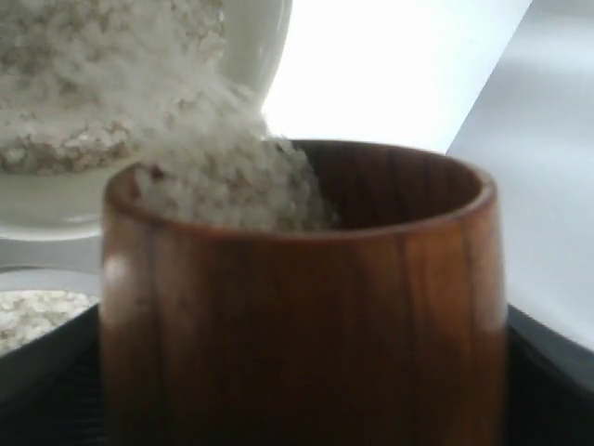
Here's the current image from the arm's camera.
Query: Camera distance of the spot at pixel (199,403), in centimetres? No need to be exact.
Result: It's roughly 6 cm from the lens.
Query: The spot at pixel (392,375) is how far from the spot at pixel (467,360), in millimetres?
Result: The distance is about 15 mm.
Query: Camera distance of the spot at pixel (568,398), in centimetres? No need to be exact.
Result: That's 7 cm.
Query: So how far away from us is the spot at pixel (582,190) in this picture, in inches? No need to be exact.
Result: 21 in from the camera.
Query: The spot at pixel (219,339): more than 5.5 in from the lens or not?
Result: no
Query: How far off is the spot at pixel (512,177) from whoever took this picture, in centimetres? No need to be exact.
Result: 58 cm, roughly.
